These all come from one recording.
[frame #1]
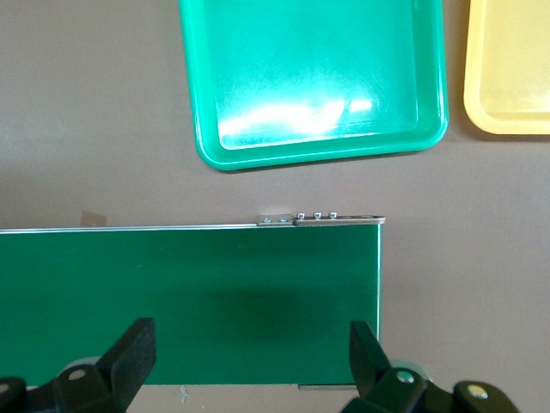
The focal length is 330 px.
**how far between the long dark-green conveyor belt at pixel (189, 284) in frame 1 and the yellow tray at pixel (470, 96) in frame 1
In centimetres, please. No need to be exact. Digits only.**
32

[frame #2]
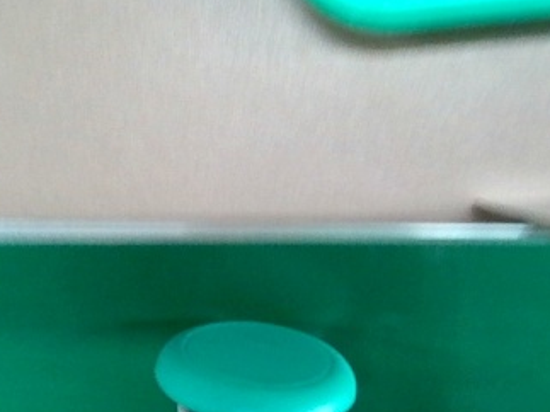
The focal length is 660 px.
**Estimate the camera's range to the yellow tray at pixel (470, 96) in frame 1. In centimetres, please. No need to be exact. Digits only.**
32

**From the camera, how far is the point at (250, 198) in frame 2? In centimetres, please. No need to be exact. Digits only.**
22

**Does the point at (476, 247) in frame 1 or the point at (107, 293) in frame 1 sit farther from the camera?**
point at (476, 247) in frame 1

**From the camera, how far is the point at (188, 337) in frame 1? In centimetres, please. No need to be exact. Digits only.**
31

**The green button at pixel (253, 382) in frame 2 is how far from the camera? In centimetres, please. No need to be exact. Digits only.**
13

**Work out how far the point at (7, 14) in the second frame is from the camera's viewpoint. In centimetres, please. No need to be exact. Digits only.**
22

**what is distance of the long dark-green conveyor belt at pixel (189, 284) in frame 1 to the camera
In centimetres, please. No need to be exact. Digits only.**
30

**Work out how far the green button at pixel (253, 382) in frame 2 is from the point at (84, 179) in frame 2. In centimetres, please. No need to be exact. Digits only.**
12

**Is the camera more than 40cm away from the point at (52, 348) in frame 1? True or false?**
False.

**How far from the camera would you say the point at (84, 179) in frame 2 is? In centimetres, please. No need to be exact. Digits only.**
22

